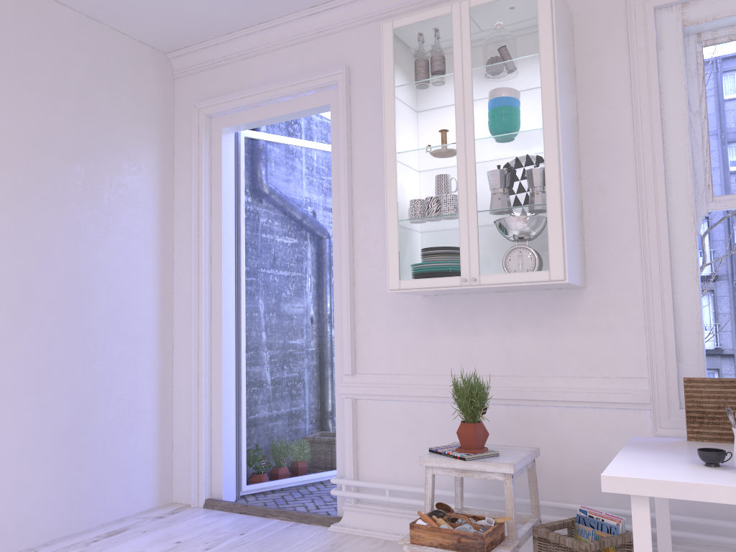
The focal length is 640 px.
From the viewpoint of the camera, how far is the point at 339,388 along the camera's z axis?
11.4 feet

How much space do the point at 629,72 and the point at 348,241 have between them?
160 centimetres

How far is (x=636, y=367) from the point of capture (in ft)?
9.16

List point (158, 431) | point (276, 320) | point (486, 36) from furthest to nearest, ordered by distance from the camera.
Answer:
point (276, 320), point (158, 431), point (486, 36)

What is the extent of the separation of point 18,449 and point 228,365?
4.09 ft

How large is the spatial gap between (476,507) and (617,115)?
194 cm

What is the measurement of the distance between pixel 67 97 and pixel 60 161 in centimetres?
38

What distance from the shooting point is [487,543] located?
2.28 m

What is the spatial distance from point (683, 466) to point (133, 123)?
11.5ft

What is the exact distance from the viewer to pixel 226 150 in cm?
416

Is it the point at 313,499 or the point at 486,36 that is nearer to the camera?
the point at 486,36

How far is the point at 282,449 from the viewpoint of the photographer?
430cm

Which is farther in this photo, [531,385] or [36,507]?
[36,507]

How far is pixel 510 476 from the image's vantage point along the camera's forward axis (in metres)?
2.46

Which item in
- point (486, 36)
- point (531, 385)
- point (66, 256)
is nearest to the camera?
point (486, 36)

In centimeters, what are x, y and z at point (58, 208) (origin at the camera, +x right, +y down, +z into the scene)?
(-169, -37, 349)

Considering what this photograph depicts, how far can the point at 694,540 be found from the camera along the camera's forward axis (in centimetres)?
264

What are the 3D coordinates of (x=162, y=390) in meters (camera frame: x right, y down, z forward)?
(-1.31, 0.73, 4.04)

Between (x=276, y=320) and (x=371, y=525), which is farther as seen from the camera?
(x=276, y=320)

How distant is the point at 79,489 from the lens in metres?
3.49

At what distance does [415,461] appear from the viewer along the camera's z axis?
3.27 metres

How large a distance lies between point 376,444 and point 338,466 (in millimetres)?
306

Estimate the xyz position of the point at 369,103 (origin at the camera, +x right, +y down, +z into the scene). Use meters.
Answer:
(0.01, -0.96, 3.54)
